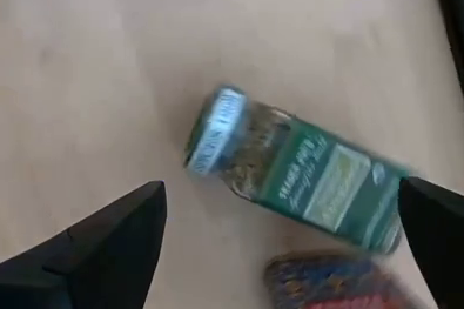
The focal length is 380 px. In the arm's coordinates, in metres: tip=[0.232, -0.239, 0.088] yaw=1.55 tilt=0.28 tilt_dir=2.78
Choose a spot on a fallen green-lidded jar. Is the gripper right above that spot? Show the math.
Fallen green-lidded jar: at (294, 168)
Spot straight below the gripper: (254, 163)
Gap right in the image ≈ 0.016 m
Gap up in the image ≈ -0.003 m
Image right, in the arm's axes = (cos(yaw), sin(yaw)) = (cos(1.55), sin(1.55)) = (0.021, 1.000)
Image up, in the arm's axes = (-sin(yaw), cos(yaw)) = (-1.000, 0.021)
Move = gap right × image right + gap up × image up = 0.016 × (0.021, 1.000) + (-0.003) × (-1.000, 0.021) = (0.003, 0.016) m
Target = tip + move = (0.232, -0.239) + (0.003, 0.016) = (0.235, -0.223) m
Distance to move = √(0.003² + 0.016²) = 0.016 m
Lined up (within 0.02 m)? 0.016 < 0.02, so yes
